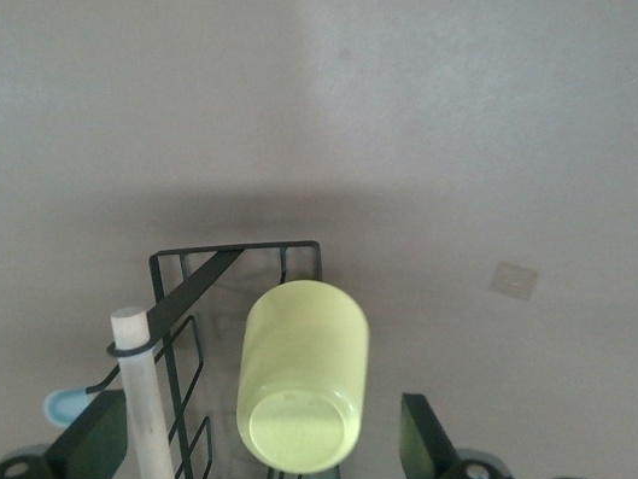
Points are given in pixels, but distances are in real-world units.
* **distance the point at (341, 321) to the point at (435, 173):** 5.9 inches
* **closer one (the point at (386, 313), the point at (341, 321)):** the point at (341, 321)
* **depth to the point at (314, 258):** 13.9 inches
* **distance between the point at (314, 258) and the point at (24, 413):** 11.8 inches
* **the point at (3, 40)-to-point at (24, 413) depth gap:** 2.8 inches
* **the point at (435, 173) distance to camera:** 13.1 inches
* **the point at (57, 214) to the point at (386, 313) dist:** 10.7 inches
